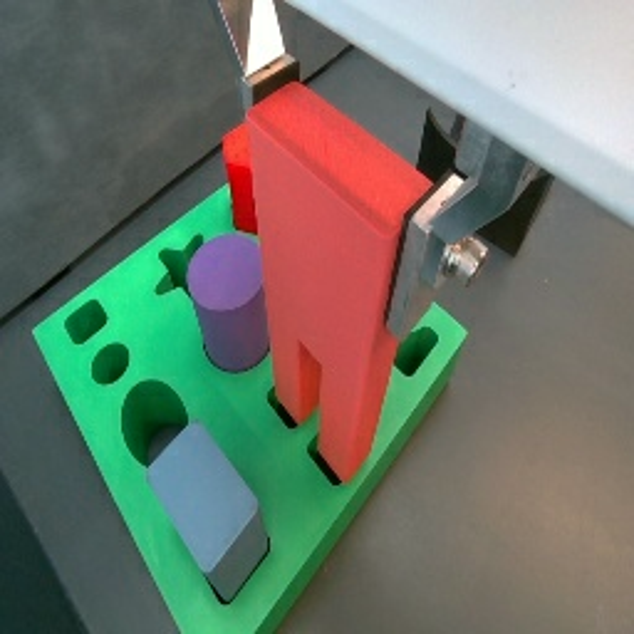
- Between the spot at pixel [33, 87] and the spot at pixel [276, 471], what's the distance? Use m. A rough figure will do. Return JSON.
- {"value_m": 0.36}
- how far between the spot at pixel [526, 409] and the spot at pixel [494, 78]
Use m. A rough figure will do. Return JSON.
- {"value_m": 0.30}
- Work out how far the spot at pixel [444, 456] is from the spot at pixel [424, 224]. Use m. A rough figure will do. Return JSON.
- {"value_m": 0.22}
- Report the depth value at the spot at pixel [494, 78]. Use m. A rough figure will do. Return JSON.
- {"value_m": 0.06}
